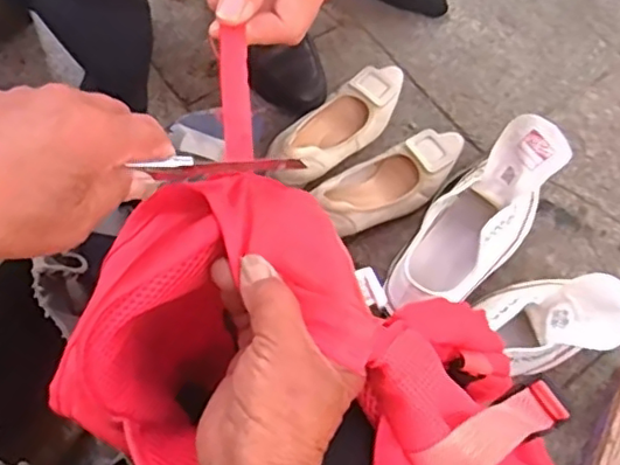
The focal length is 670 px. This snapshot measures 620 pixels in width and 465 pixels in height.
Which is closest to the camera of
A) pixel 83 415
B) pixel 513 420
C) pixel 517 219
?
pixel 513 420

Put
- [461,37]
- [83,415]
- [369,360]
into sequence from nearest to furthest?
[369,360], [83,415], [461,37]

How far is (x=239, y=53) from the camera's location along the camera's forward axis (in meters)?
0.382

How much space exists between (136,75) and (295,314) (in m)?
0.620

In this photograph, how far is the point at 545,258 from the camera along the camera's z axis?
2.773 ft

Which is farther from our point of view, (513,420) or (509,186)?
(509,186)

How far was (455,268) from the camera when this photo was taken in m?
0.759

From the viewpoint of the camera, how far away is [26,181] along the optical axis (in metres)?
0.259

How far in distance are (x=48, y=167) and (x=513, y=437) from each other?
26.2 cm

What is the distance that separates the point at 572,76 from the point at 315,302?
2.572 feet

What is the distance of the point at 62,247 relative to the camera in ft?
0.924

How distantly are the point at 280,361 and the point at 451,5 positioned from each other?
2.798 ft

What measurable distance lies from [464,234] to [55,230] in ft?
1.938

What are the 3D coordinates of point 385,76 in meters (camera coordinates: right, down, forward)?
(0.100, -0.205, 0.893)

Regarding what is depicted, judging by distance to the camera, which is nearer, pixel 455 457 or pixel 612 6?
pixel 455 457

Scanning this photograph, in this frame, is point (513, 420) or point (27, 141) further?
point (513, 420)

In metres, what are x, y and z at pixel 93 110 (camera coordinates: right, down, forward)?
(-0.090, -0.051, 0.278)

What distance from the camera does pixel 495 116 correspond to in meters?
0.933

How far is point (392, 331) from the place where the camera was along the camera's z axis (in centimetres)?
33.2

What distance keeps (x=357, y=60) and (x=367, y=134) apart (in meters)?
0.138

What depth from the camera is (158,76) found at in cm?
95.1

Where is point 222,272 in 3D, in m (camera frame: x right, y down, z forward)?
(-0.045, 0.021, 0.343)

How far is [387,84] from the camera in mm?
889
